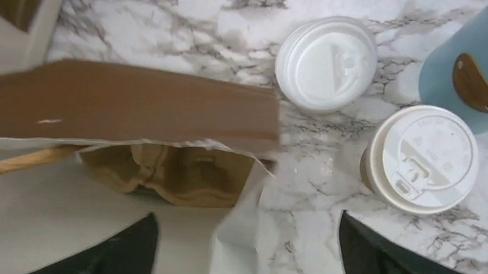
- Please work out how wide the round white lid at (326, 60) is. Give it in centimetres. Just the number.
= 9.6
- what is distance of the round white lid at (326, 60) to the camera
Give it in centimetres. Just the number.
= 33.8
